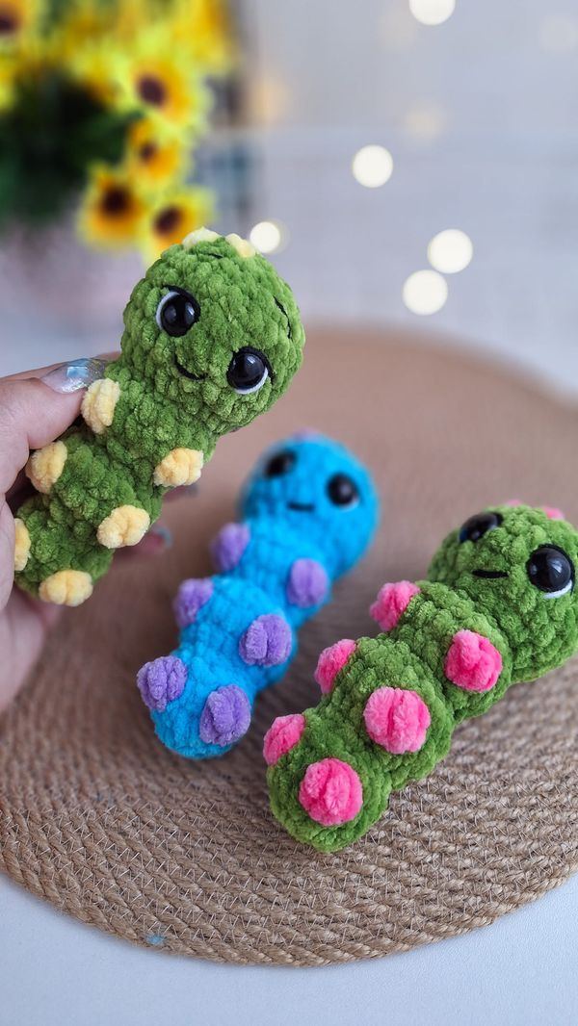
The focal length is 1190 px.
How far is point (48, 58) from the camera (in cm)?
52.2
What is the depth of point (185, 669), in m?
0.352
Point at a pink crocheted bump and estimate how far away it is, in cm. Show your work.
Position in the image: (330, 792)
Endpoints: (322, 759), (340, 823)
Size in pixels = √((340 - 322)² + (823 - 759)²) = 66 px
Real size ≈ 1.8 cm
Depth = focal length · real size / size in pixels = 1190 · 1.8 / 66 = 32.5 cm
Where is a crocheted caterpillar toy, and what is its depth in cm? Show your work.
Position in the image: (159, 407)
Endpoints: (30, 589), (264, 260)
Size in pixels = √((264 - 30)² + (589 - 260)²) = 404 px
Real size ≈ 11.7 cm
Depth = focal length · real size / size in pixels = 1190 · 11.7 / 404 = 34.5 cm
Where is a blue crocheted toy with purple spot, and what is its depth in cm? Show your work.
Position in the image: (260, 593)
Endpoints: (170, 747), (343, 448)
Size in pixels = √((343 - 170)² + (747 - 448)²) = 345 px
Real size ≈ 11.2 cm
Depth = focal length · real size / size in pixels = 1190 · 11.2 / 345 = 38.6 cm
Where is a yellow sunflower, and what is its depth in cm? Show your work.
Position in the image: (163, 82)
Endpoints: (135, 46), (200, 126)
Size in pixels = √((200 - 135)² + (126 - 46)²) = 103 px
Real size ≈ 4.6 cm
Depth = focal length · real size / size in pixels = 1190 · 4.6 / 103 = 53.1 cm
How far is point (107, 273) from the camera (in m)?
0.575
